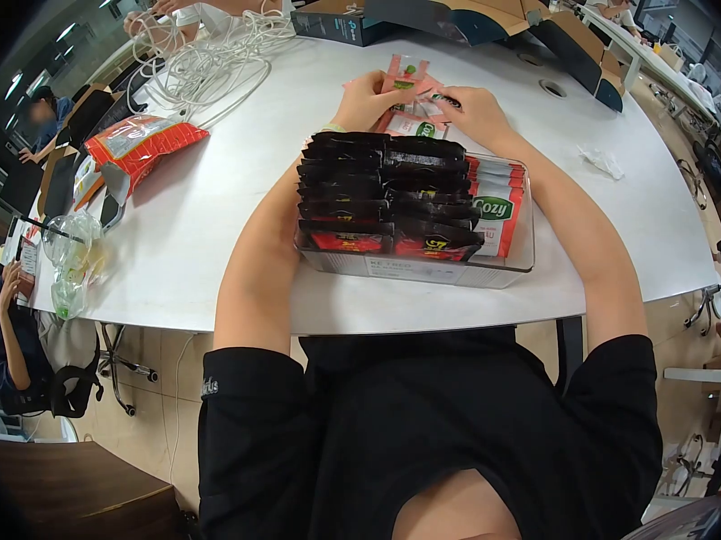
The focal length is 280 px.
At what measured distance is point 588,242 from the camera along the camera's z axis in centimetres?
22.2

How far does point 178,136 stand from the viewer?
349 millimetres

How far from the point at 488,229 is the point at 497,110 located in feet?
0.592

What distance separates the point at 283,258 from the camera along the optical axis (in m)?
0.241

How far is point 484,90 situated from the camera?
0.276 metres

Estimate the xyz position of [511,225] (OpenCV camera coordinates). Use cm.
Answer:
(15.0, -4.6, 24.5)

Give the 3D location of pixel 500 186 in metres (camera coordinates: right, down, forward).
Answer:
(0.130, -0.080, 0.227)

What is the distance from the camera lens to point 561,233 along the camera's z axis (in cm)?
25.6

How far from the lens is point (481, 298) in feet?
0.854

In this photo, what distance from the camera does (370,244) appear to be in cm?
21.6

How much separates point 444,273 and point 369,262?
6.7cm

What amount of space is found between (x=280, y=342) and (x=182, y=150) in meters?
0.408

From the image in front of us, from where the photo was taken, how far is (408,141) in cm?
21.5

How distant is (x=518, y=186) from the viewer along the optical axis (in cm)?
22.1

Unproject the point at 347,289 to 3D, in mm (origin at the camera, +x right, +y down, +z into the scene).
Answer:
(-13, 20, 278)
